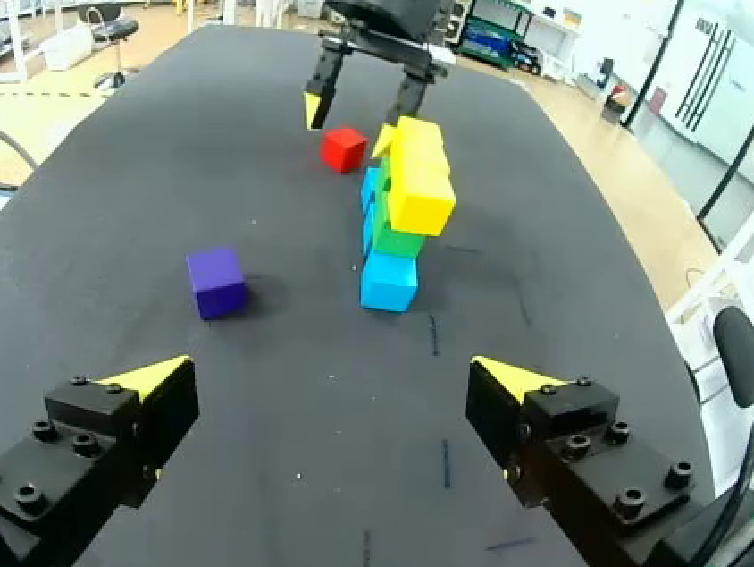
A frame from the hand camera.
Using the usual image convention with the origin at the top-left corner, which has a greater row index: the purple cube at (217, 274) or the small red cube at (343, 145)? The purple cube
If a scanner bar swept this photo starting at its right side, which would it pass over later, the purple cube at (217, 274) or the small red cube at (343, 145)? The purple cube
To shrink the gap between the purple cube at (217, 274) and the small red cube at (343, 145), which way in the picture should the purple cube at (217, 274) be slid, left or right? Right
Would the small red cube at (343, 145) need a longer hook than the purple cube at (217, 274) to pull it in to the camera? Yes
In a top-to-bottom list of what's in the photo, would the small red cube at (343, 145) be placed after the purple cube at (217, 274)? No
